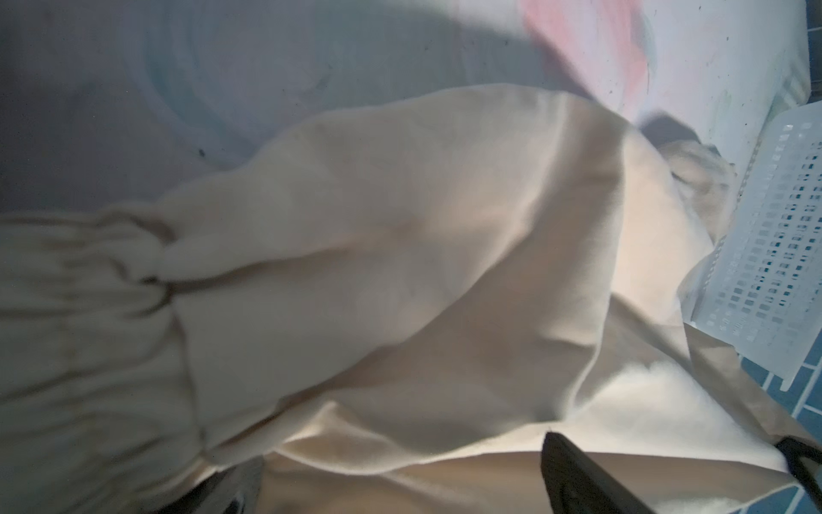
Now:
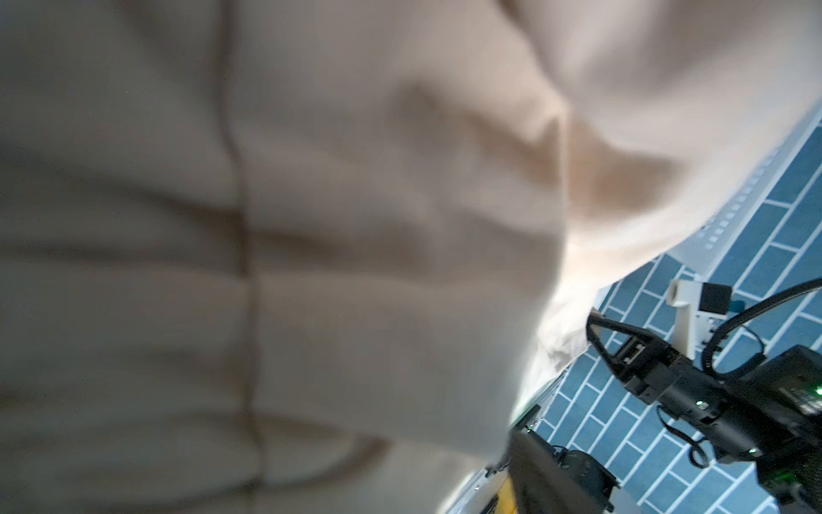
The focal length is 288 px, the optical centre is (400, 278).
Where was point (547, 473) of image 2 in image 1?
on the gripper
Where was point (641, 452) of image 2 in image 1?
out of view
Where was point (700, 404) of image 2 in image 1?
out of view
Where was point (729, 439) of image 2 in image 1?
out of view
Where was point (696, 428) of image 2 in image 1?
out of view
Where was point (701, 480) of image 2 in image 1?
out of view
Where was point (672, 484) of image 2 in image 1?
out of view
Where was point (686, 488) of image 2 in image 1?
out of view
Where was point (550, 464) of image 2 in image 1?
on the gripper
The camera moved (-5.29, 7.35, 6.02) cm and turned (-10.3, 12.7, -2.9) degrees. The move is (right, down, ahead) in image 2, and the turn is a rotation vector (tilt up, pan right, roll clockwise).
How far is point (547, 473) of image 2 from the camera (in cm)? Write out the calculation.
Same point in image 1: it moves with the camera, so can't triangulate
Estimated depth: about 7.9 cm
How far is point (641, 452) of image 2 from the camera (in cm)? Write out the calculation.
Same point in image 1: out of view, so can't triangulate
Estimated depth: about 64.7 cm
